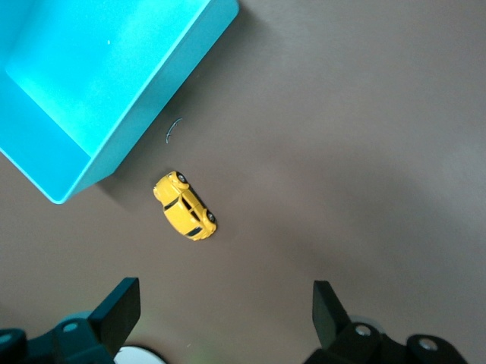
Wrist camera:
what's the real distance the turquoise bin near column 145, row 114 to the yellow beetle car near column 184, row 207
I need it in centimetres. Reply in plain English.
The 3D distance between the turquoise bin and the yellow beetle car comes to 12.8 centimetres.
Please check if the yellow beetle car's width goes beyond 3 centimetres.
yes
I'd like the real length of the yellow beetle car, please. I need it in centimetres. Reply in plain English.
The overall length of the yellow beetle car works out to 10.4 centimetres.
